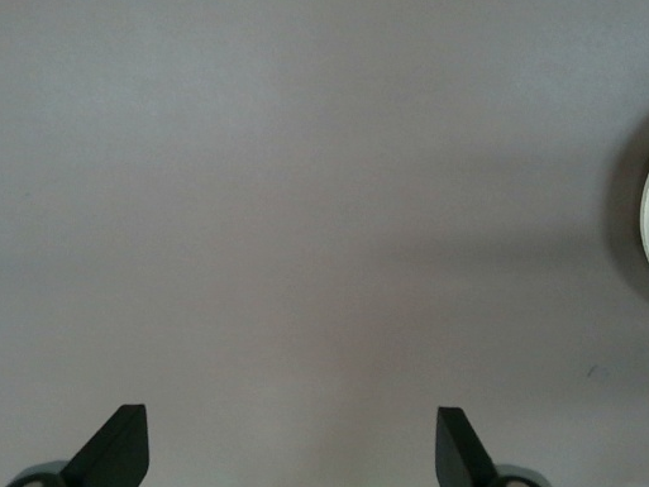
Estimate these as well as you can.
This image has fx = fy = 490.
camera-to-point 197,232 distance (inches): 24.1
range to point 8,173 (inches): 23.8
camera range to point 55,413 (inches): 27.0
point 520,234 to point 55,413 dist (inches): 26.7
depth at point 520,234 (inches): 23.6
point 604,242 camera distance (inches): 23.5
